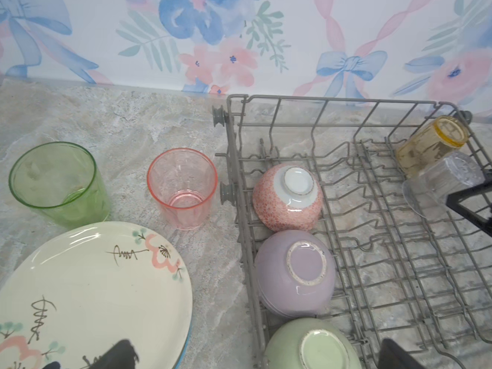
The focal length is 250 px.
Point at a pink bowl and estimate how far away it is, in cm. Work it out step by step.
Location: (288, 191)
Opposite edges: (252, 198), (321, 197)
Size in pixels = √((321 − 252)² + (198 − 197)²) = 69 px
Physical size ≈ 10.4 cm
Depth = focal length × physical size ÷ size in pixels = 250 × 10.4 ÷ 69 = 37.7 cm
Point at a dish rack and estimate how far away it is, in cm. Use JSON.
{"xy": [476, 301], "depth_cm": 41.2}
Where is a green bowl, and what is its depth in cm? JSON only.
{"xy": [315, 366], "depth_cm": 24.5}
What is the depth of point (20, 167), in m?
0.28
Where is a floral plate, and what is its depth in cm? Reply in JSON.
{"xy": [102, 288], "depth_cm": 29.5}
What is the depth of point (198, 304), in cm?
33.2
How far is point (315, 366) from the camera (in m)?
0.25
